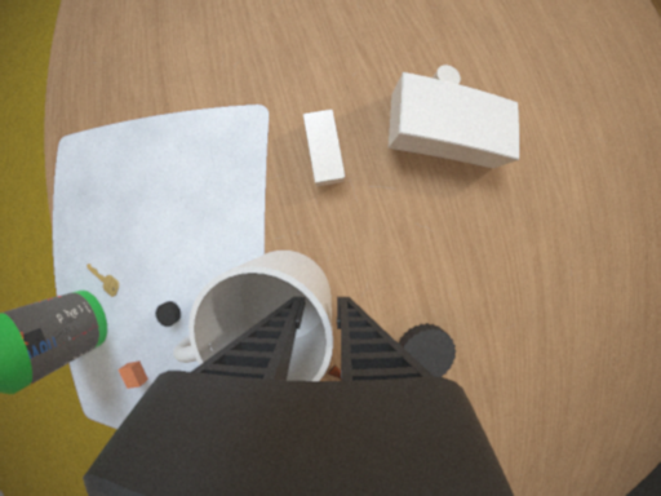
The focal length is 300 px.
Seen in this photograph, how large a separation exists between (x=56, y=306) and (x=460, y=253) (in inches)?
14.30

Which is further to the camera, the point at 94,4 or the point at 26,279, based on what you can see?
the point at 26,279

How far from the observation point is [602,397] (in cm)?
25.7

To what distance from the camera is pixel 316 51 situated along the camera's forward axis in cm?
22.7

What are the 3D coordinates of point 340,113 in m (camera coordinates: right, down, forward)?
(0.008, -0.112, 0.232)

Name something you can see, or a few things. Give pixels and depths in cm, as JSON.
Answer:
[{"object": "block", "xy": [324, 147], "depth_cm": 21.2}, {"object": "key", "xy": [106, 280], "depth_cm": 23.7}, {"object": "cap", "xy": [430, 348], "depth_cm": 23.0}, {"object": "mug", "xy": [260, 301], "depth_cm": 23.8}]

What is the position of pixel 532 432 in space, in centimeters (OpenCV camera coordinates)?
(24.4, 22.3, 25.8)

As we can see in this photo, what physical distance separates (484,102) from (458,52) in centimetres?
8.6

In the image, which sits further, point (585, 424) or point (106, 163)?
point (585, 424)

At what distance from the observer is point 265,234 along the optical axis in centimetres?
23.9

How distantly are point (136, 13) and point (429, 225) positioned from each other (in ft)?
1.300

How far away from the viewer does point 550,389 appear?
0.253m

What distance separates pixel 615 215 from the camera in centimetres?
24.0

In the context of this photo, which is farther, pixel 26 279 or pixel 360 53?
pixel 26 279

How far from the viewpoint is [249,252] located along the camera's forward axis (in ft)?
0.785

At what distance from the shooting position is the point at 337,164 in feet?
0.699

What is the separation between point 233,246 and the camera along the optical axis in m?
0.239

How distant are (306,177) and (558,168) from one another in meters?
0.251
